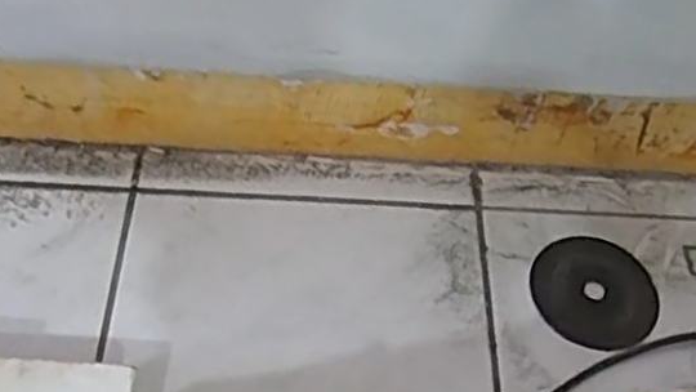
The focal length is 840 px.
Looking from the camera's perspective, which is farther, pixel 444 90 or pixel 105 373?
pixel 444 90

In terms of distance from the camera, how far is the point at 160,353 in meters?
0.635

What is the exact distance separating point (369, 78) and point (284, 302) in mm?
192

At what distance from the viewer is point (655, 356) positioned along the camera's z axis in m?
0.668

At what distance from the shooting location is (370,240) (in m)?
0.711

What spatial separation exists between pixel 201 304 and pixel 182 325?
23mm

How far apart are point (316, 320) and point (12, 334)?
0.759 feet

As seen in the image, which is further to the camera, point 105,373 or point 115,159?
point 115,159

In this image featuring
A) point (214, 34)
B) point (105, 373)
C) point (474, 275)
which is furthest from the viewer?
point (474, 275)

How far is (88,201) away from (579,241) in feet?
1.384

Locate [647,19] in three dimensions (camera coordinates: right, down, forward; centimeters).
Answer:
(21.8, -12.8, 61.5)

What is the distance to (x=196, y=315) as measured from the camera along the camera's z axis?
0.659 m

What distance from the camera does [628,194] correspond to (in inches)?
29.97

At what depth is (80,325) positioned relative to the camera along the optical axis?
0.643m

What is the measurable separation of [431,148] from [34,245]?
0.347 m

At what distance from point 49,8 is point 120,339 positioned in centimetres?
25.4

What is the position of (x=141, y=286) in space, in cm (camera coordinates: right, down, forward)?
(-16.5, 7.2, 66.8)

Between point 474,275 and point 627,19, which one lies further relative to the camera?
point 474,275

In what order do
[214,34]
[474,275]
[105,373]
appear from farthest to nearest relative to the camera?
[474,275] → [214,34] → [105,373]

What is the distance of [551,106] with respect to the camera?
70.7cm

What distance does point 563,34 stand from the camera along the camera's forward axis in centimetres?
63.9

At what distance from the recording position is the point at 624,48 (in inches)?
25.35

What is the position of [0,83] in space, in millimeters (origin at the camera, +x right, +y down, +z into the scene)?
(-288, -93, 688)
